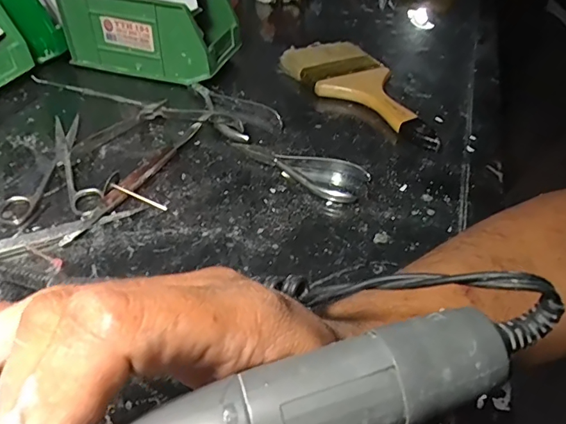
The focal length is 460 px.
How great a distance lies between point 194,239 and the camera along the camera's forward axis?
331 millimetres

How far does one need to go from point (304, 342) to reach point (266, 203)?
23.4 centimetres

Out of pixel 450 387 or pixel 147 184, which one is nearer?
pixel 450 387

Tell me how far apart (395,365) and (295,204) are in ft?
0.82

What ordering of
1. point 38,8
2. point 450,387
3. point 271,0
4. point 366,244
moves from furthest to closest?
point 271,0 → point 38,8 → point 366,244 → point 450,387

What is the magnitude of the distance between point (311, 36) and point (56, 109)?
436 millimetres

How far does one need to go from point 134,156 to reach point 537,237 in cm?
31.9

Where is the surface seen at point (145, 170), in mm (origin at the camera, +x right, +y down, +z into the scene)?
(-112, -34, 377)

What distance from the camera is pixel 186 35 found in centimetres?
46.9

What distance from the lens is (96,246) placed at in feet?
1.06

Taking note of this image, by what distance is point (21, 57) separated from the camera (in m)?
0.47

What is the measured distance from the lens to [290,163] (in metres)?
0.40

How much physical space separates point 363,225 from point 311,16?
1.711 ft

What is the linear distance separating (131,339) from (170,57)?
44.5 centimetres

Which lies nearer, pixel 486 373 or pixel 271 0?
pixel 486 373

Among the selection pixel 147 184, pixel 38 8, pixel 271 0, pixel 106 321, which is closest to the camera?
pixel 106 321

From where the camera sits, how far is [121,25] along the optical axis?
0.49 meters

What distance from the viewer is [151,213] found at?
34.9 cm

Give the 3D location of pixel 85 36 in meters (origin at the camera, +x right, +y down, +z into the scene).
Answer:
(-0.213, -0.190, 0.504)

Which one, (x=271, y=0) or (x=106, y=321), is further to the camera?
(x=271, y=0)

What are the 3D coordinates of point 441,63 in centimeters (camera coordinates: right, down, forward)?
(20.7, -19.4, 58.5)

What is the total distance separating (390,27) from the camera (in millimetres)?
689

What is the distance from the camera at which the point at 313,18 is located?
74.9 centimetres
